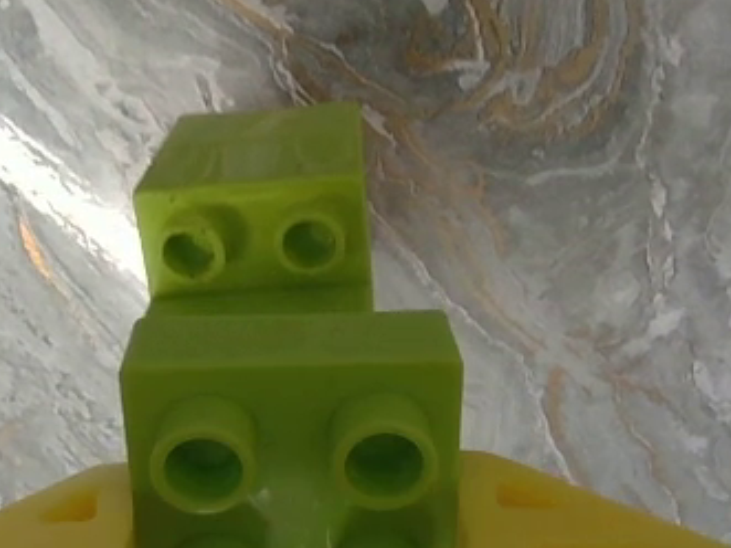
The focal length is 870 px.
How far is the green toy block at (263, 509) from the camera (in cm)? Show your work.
Physical size ~ 3.0 cm
Endpoints: (133, 509), (453, 509)
Size in the image = 453 - 133 = 320 px
Distance = focal length * physical size / size in the image = 870 * 3.0 / 320 = 8.2 cm
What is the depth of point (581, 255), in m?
0.198
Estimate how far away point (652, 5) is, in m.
0.178
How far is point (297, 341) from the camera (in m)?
0.082
